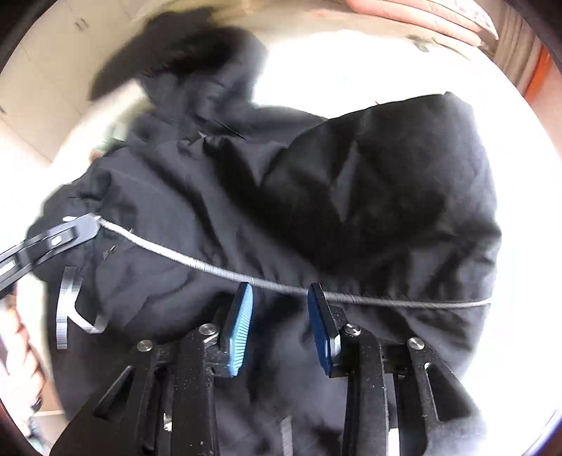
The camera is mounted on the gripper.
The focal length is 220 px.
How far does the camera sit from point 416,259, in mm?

I'd say 97 mm.

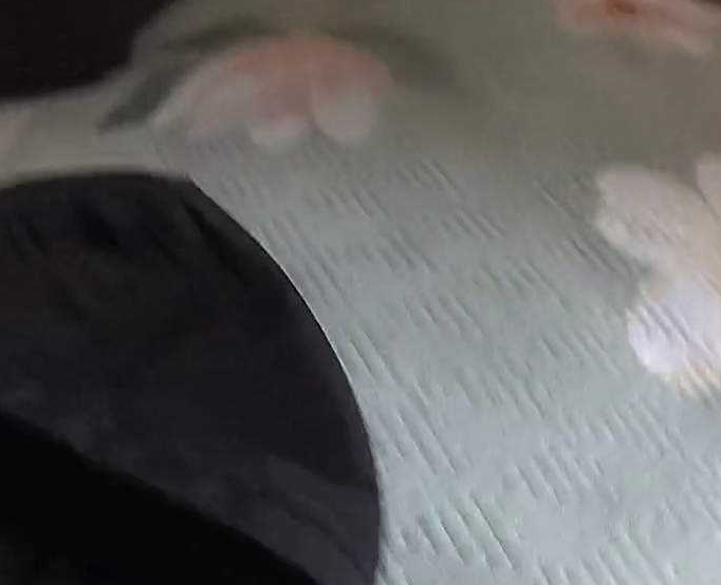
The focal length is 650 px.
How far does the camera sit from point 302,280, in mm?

I'd say 262 mm.

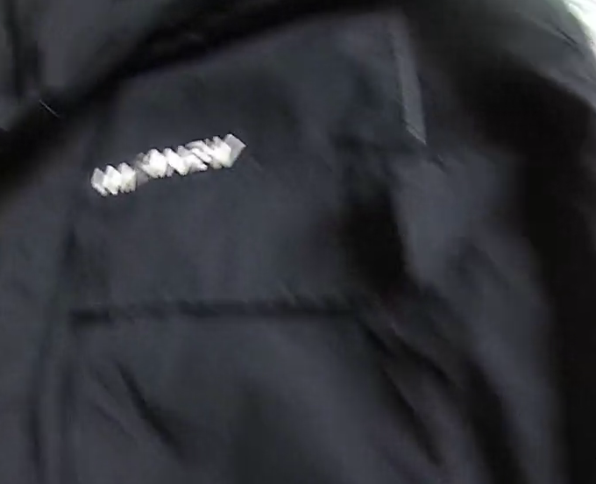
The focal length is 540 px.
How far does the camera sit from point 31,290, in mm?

I'd say 260 mm.

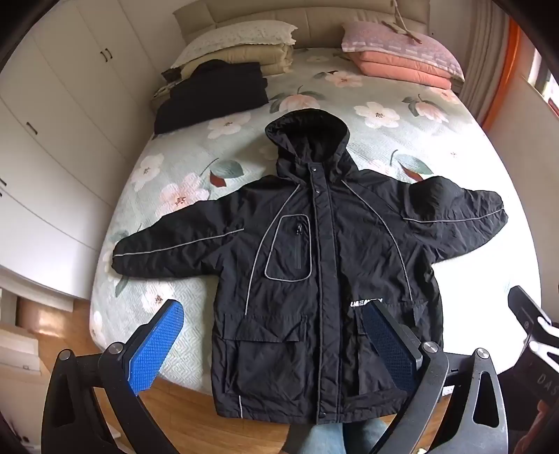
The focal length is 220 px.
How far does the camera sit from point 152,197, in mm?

I'd say 700 mm.

